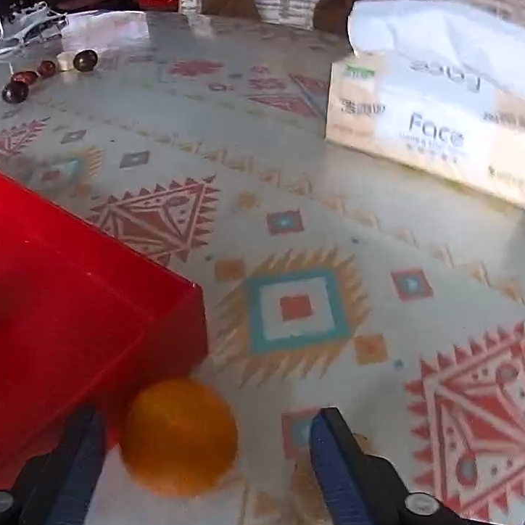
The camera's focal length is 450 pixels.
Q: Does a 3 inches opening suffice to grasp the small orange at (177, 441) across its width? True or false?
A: true
